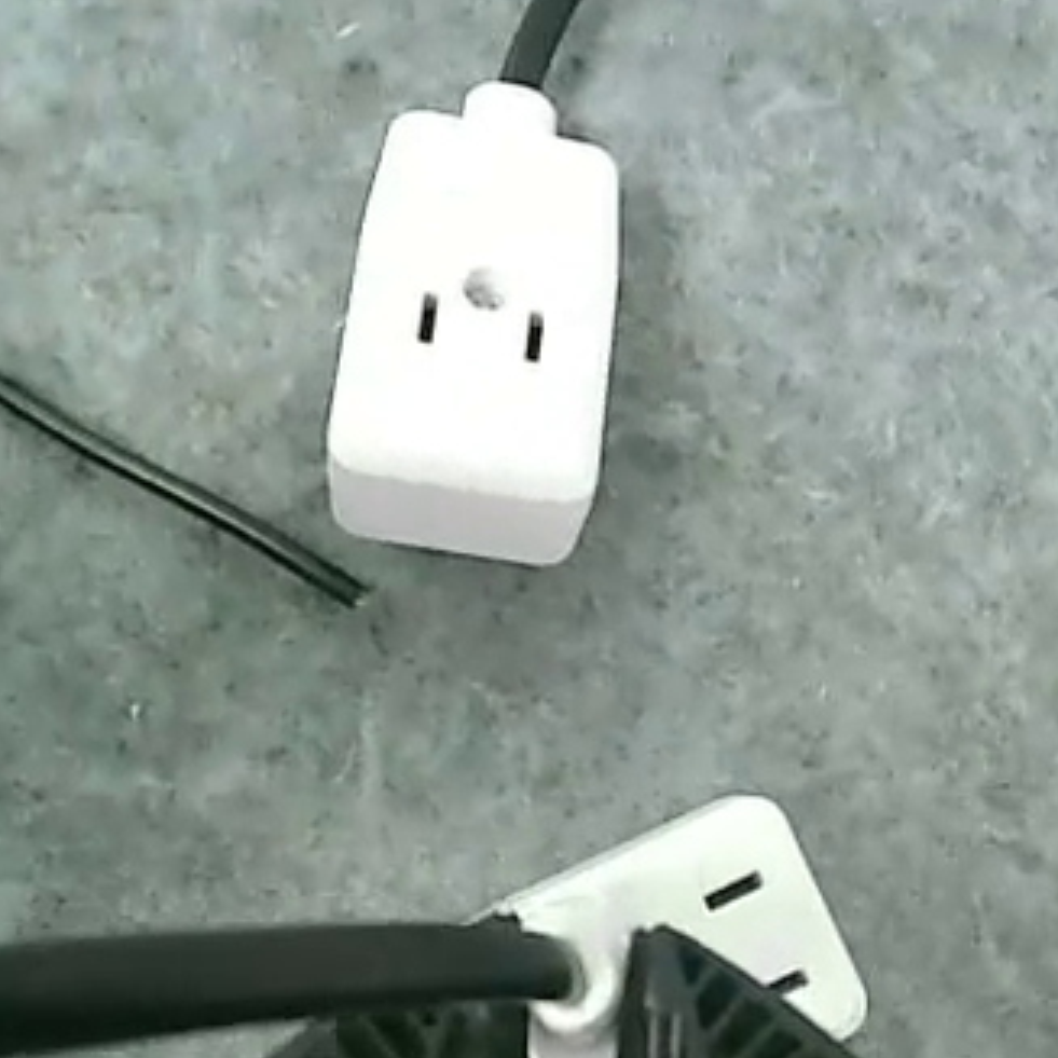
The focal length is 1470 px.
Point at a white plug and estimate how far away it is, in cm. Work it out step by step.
Pixel: (470, 393)
Edge pixels: (447, 548), (520, 88)
Size in pixels = sqrt((520 - 447)**2 + (548 - 88)**2) = 466 px
Actual size ~ 5.8 cm
Distance from the camera = focal length * actual size / size in pixels = 1470 * 5.8 / 466 = 18.3 cm
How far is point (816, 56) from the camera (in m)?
0.210
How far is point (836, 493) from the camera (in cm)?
20.3
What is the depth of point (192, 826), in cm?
19.6
